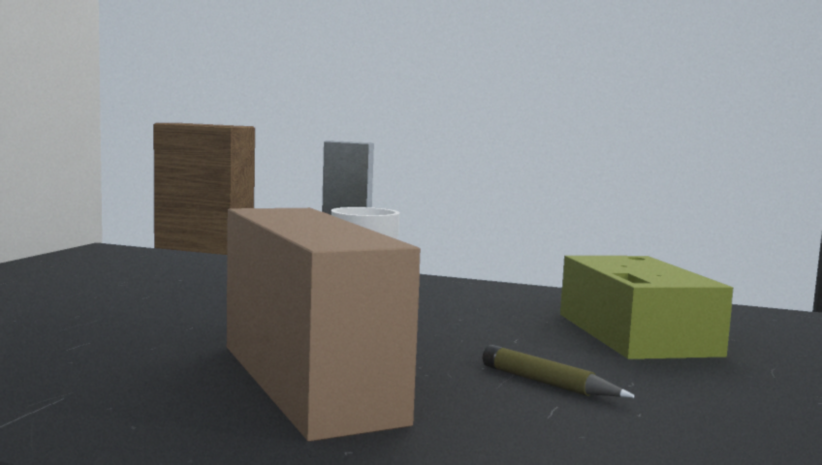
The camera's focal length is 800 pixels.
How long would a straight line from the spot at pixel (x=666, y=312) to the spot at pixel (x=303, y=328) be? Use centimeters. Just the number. 31
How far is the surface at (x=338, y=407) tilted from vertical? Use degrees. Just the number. 0
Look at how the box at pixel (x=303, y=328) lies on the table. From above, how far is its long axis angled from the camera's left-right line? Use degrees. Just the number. 64
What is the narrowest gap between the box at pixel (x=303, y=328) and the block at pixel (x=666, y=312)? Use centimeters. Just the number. 22
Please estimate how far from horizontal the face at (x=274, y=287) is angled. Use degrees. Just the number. 90
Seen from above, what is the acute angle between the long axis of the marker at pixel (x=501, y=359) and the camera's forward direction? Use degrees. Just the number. 48
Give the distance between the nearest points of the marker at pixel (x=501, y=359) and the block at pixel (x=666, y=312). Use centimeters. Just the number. 9
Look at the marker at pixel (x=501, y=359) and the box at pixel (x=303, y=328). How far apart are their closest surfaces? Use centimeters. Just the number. 10
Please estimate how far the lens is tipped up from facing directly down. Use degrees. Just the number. 82
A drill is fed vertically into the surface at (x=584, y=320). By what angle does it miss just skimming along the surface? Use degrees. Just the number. 0
